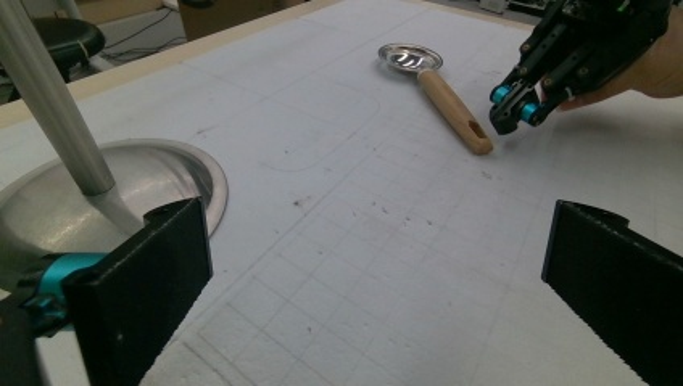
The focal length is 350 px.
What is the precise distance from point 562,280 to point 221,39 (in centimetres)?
46.5

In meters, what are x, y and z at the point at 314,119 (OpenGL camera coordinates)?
(-0.022, 0.065, -0.315)

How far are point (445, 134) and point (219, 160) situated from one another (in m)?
0.194

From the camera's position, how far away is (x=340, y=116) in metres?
0.323

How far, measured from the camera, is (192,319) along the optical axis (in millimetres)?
170

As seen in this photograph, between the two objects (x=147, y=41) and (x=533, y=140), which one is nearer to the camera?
(x=533, y=140)

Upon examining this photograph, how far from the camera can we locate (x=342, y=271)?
197mm

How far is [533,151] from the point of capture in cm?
29.9

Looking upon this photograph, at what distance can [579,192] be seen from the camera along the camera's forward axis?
0.864 ft

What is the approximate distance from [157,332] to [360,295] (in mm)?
130

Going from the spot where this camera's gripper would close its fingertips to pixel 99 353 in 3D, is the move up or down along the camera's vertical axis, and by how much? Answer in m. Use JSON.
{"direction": "down", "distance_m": 0.019}

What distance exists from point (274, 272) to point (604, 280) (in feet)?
0.506

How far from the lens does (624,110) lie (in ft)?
1.193

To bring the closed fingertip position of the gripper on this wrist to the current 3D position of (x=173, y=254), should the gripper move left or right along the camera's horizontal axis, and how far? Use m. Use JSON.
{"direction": "left", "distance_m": 0.047}

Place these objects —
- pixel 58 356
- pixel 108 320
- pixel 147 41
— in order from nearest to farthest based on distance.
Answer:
pixel 108 320 < pixel 58 356 < pixel 147 41

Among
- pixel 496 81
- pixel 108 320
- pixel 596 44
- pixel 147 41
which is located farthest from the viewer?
pixel 147 41

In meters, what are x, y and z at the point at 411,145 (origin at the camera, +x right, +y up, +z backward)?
(0.061, 0.040, -0.298)

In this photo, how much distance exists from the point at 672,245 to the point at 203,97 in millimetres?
385

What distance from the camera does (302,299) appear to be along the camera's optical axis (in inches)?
7.19

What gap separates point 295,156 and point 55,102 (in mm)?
149

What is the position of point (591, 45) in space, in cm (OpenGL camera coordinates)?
(18.4, 10.7, -25.3)

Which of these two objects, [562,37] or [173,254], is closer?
[173,254]

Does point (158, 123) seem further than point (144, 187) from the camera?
Yes

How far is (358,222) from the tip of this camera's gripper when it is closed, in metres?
0.115

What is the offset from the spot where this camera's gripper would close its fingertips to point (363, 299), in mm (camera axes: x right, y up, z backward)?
(2, -50, -72)

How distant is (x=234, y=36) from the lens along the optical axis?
1.479 feet

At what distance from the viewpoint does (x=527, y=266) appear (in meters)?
0.208
